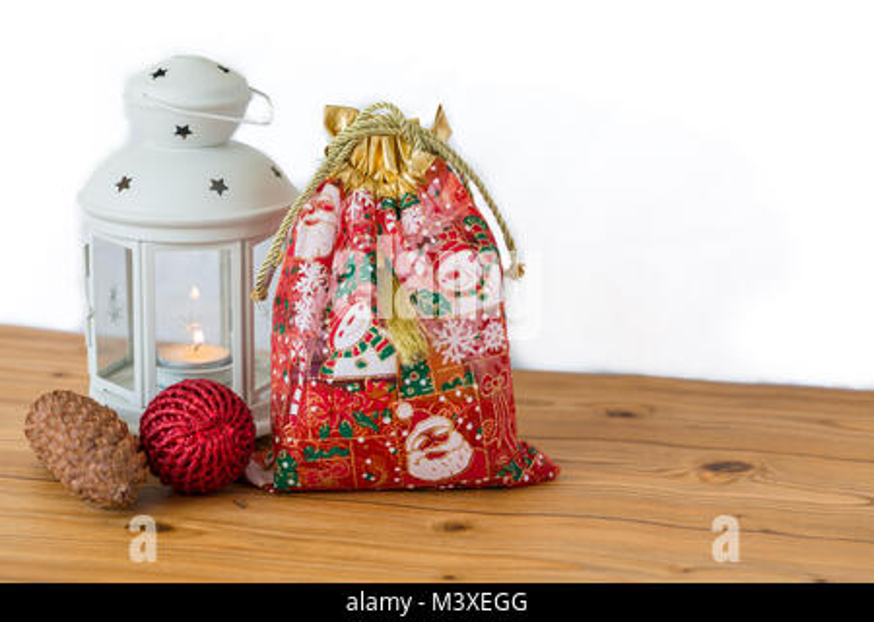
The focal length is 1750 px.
length of the red fabric gift bag at pixel [389, 321] - 8.2 inches
length of the white lantern at pixel [181, 243] - 8.5 inches
length of the pine cone at pixel [86, 448] - 2.9 inches
breadth of the pine cone at pixel [86, 448] - 1.8 inches
the red woven ball ornament at pixel [197, 436] physical width - 2.4 inches
lens-to-red fabric gift bag at pixel [389, 321] distance - 37.7 inches
